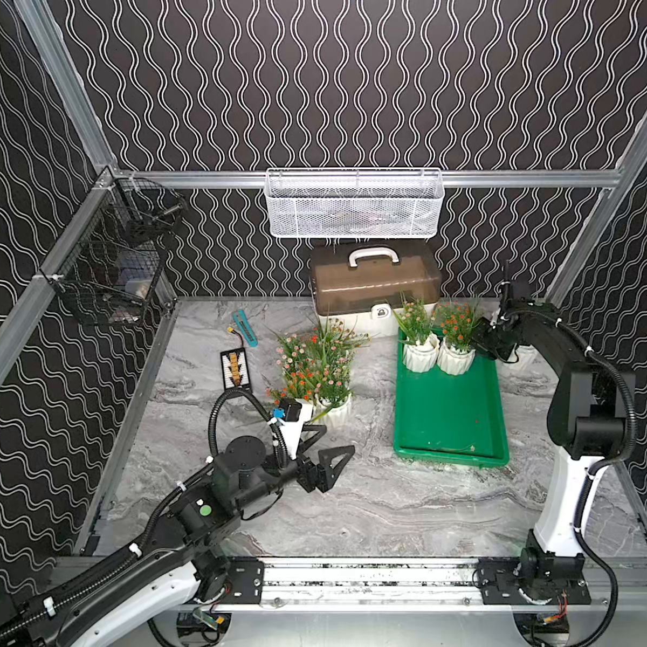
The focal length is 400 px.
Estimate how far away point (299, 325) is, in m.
1.169
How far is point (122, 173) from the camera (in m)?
0.929
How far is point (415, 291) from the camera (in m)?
1.098
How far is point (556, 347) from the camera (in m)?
0.649
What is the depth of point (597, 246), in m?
1.060
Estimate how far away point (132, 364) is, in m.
1.077
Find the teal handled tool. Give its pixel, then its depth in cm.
(251, 336), 112.8 cm
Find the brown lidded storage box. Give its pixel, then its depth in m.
(362, 283), 0.968 m
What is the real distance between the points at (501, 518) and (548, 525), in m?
0.195
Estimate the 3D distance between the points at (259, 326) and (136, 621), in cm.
74.6
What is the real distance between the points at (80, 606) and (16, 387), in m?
0.403
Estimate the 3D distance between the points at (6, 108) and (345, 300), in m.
0.749
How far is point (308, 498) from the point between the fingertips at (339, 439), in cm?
22.1
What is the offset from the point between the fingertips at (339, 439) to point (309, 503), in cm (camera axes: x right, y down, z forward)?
-6.4, 16.7, 13.2
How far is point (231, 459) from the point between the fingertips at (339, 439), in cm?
22.5
